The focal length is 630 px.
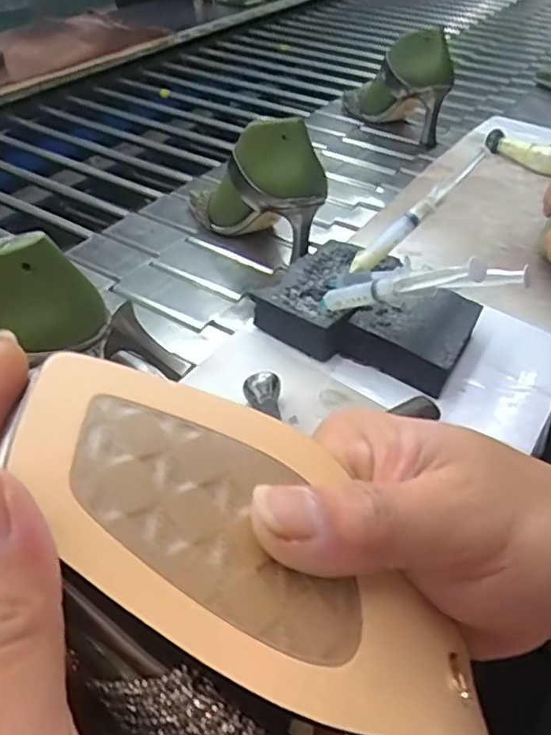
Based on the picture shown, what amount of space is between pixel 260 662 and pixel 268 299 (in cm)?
40.0

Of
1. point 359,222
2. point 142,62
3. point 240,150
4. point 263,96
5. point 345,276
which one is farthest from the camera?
point 142,62

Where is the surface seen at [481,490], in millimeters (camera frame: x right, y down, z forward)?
(57, 34, 174)

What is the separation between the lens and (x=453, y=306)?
519mm

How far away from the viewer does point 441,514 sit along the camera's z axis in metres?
0.166

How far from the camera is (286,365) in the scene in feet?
1.662

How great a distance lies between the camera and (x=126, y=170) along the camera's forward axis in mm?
931

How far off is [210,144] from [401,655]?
3.107ft

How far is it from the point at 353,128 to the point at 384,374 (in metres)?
0.693

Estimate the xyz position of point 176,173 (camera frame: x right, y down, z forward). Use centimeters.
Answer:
(-14.4, -28.2, 91.3)

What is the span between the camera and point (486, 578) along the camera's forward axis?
0.171 meters

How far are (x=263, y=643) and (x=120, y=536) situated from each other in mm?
41

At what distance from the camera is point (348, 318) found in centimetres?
50.2

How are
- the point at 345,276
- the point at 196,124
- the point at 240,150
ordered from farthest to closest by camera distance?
the point at 196,124 > the point at 240,150 > the point at 345,276

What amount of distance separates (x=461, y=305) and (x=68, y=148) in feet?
2.404

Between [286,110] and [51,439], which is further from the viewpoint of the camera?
[286,110]

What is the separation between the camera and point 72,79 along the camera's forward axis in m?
1.165

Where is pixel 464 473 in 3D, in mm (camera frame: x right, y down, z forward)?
(54, 30, 180)

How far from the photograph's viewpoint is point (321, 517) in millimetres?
157

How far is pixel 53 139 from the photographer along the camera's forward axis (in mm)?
1004

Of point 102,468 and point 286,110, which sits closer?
point 102,468

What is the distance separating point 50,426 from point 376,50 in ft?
4.820
